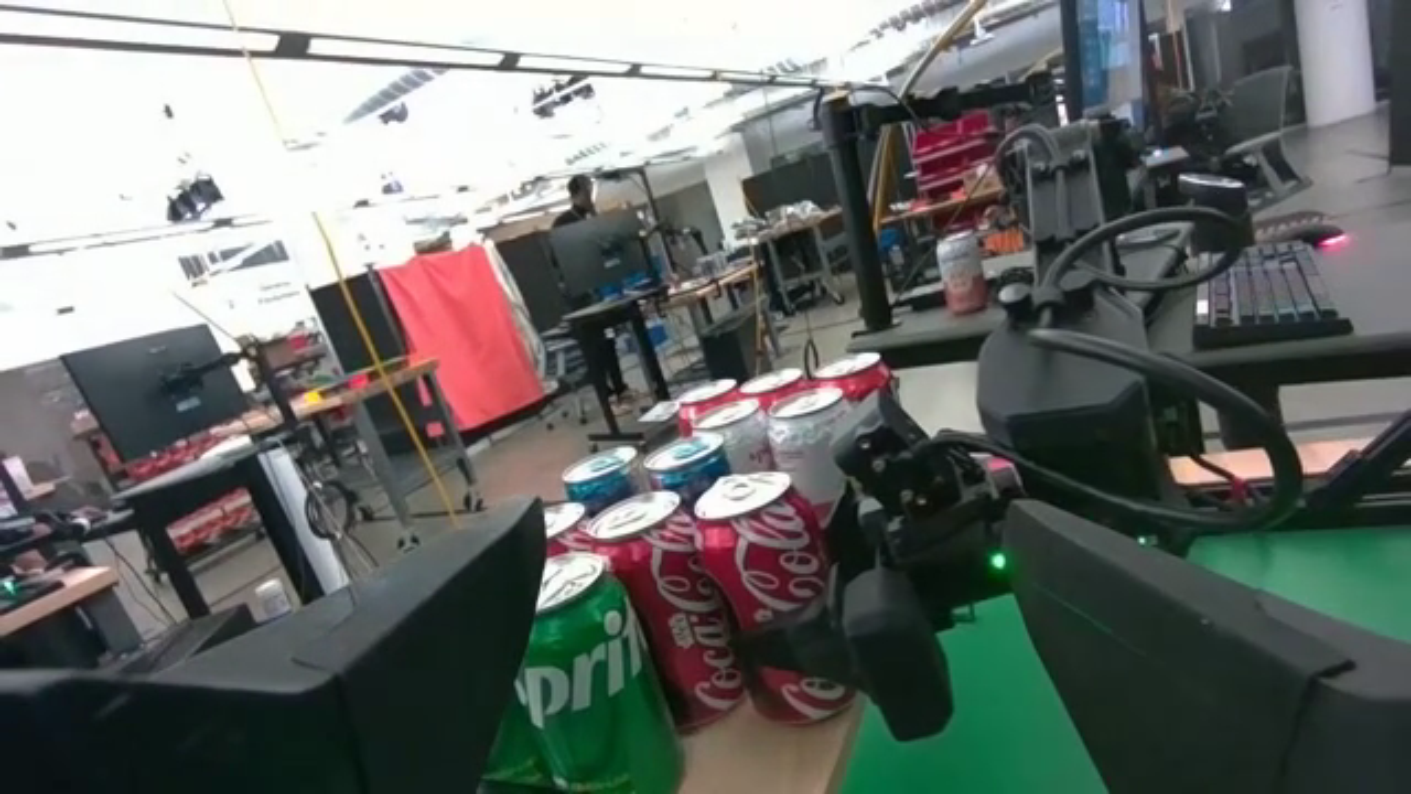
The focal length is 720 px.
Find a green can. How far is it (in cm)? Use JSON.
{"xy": [589, 693], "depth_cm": 32.2}
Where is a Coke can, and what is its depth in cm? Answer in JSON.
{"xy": [644, 530], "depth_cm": 37.2}
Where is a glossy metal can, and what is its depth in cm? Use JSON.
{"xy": [805, 417], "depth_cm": 48.4}
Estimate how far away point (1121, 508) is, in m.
0.296
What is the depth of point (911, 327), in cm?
119.0
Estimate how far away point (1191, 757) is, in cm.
7.1
